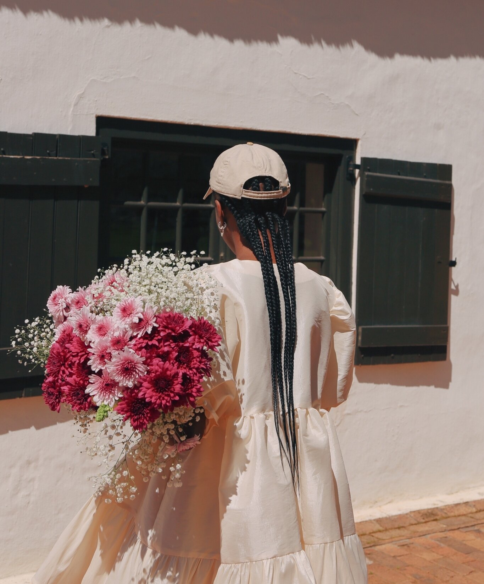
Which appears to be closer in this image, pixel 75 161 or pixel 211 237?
pixel 75 161

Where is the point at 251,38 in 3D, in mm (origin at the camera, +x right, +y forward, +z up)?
(58, 4258, 1520)

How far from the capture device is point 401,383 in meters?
4.93

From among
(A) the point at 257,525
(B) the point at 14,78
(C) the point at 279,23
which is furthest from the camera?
(C) the point at 279,23

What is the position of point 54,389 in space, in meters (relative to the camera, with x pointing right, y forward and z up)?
(-0.55, 2.07, -0.29)

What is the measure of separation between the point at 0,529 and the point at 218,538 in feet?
6.62

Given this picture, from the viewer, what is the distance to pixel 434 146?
195 inches

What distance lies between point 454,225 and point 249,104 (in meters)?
1.78

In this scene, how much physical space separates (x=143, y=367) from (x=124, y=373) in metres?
0.05

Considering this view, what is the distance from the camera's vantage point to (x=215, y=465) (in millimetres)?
2209

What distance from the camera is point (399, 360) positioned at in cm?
482

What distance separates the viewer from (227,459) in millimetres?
2133

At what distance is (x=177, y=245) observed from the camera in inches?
168

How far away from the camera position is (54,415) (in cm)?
385

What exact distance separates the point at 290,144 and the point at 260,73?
0.47m

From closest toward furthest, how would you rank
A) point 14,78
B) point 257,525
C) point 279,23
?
1. point 257,525
2. point 14,78
3. point 279,23

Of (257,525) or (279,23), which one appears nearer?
(257,525)

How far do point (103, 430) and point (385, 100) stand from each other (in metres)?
3.46

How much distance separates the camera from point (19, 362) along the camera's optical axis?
11.8 feet

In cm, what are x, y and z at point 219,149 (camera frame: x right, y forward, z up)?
(-14, 433, 87)

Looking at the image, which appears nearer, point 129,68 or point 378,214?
point 129,68

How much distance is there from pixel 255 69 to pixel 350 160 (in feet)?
2.87

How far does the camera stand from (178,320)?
1.94m
